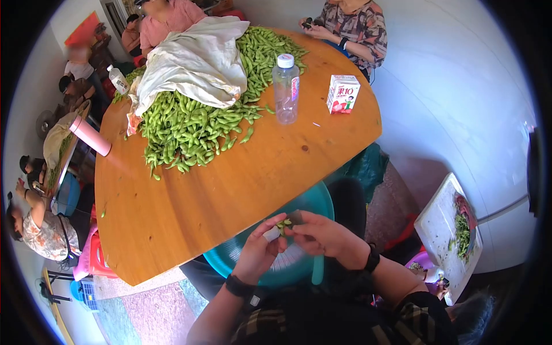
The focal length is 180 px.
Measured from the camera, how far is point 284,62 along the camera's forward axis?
290 mm

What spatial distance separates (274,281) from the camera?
43.2cm

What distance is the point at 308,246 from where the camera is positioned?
316 mm

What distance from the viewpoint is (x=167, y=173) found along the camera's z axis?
411 mm

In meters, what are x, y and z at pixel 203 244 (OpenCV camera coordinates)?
(-0.148, 0.155, 0.332)

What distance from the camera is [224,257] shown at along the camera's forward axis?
49.5cm

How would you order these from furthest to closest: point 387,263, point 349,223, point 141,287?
point 141,287 > point 349,223 > point 387,263

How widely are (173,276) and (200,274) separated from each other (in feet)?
2.694

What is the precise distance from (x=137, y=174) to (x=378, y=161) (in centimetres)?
138.5

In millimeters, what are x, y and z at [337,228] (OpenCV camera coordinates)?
(118, 102, 296)

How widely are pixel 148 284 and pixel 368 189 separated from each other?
175.2cm

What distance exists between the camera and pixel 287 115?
45.3cm

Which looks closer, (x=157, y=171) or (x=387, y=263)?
(x=387, y=263)

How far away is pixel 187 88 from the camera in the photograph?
383 mm

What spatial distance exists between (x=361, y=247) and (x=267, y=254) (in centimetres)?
18.9

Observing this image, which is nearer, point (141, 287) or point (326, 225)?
point (326, 225)

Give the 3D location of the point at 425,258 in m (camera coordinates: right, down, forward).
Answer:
(0.856, 0.484, 0.618)

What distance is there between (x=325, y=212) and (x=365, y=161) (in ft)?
2.586

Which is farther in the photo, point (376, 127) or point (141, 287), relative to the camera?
point (141, 287)

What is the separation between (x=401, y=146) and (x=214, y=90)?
54.55 inches

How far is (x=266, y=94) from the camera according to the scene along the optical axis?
50.3 cm

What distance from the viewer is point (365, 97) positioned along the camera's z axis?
1.575ft

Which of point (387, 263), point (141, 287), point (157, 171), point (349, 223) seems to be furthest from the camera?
point (141, 287)
